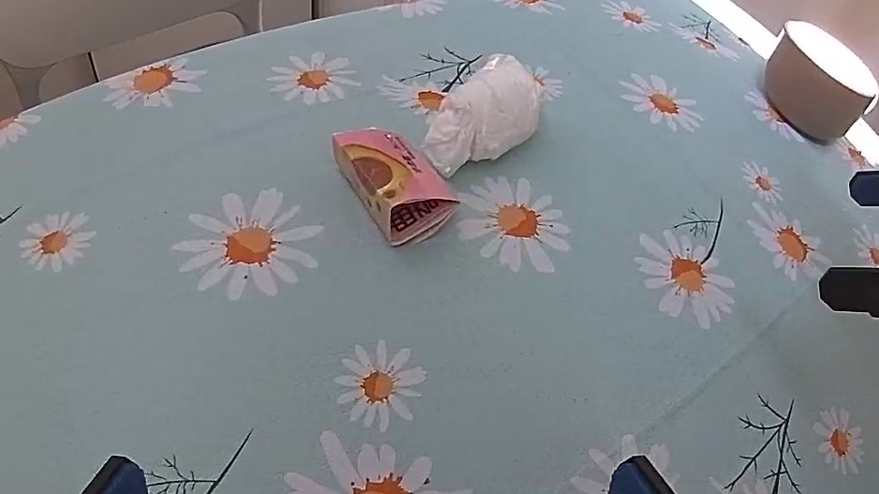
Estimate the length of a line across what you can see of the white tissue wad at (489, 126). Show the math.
Physical size ≈ 4.2 cm
Edges: (455, 88), (509, 149)
Size in pixels = √((509 − 455)² + (149 − 88)²) = 81 px
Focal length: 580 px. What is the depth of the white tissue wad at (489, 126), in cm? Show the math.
Depth = focal length × physical size ÷ size in pixels = 580 × 4.2 ÷ 81 = 30.1 cm
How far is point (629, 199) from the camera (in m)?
0.30
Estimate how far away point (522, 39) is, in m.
0.38
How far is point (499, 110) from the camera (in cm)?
27.9
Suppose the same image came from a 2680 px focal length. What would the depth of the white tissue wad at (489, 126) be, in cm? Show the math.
Depth = focal length × physical size ÷ size in pixels = 2680 × 4.2 ÷ 81 = 139.0 cm
